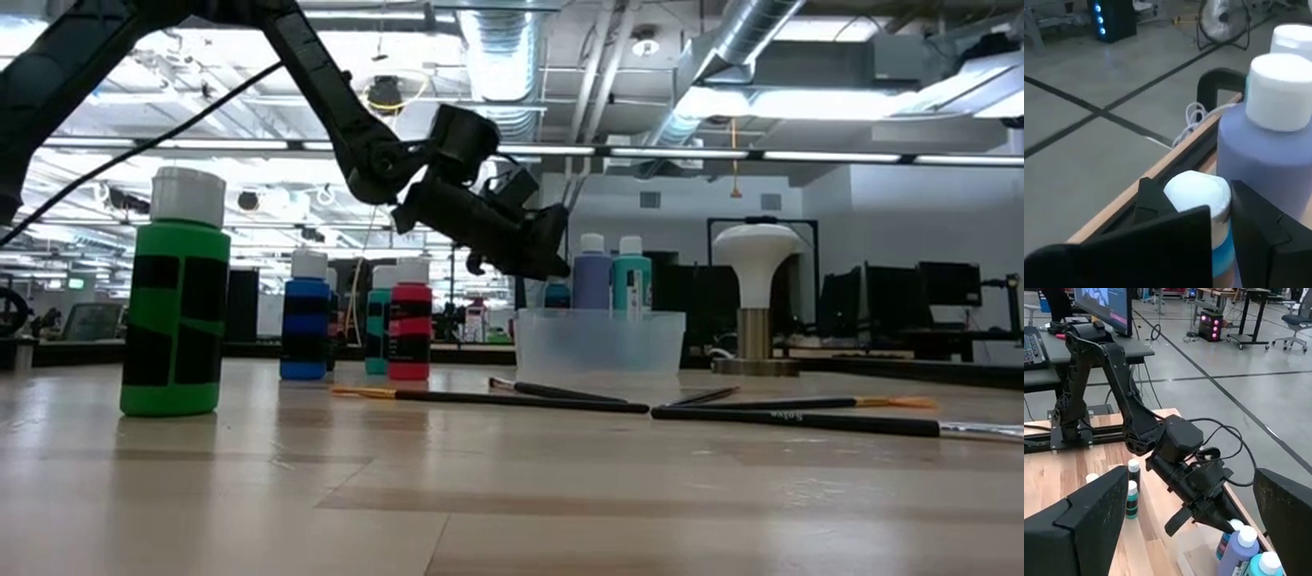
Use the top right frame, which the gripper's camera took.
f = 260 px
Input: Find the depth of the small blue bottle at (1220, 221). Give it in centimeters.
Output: 9.4 cm.
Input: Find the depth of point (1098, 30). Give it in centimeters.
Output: 314.1 cm.
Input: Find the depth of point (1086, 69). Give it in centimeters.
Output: 263.1 cm.
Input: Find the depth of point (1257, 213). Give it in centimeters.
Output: 7.5 cm.
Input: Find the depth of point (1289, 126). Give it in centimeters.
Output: 9.2 cm.
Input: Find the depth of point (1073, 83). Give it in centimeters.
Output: 239.6 cm.
